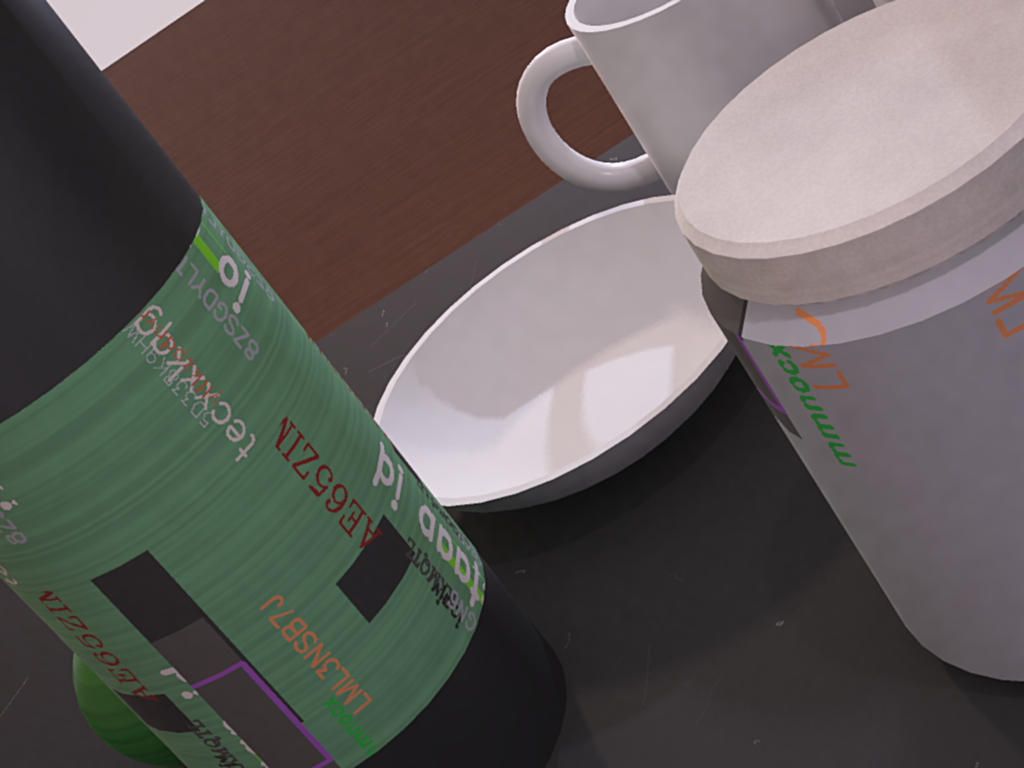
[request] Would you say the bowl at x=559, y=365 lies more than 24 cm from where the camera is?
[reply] yes
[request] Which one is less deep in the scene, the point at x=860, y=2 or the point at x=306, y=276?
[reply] the point at x=860, y=2
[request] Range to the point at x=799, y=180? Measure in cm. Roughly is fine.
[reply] approx. 31 cm
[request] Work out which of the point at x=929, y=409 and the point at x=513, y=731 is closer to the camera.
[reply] the point at x=929, y=409
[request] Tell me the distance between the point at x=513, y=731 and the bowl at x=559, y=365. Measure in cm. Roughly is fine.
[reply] approx. 17 cm
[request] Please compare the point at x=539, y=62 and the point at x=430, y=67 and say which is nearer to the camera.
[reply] the point at x=539, y=62
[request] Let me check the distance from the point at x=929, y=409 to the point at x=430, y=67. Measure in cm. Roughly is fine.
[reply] approx. 313 cm
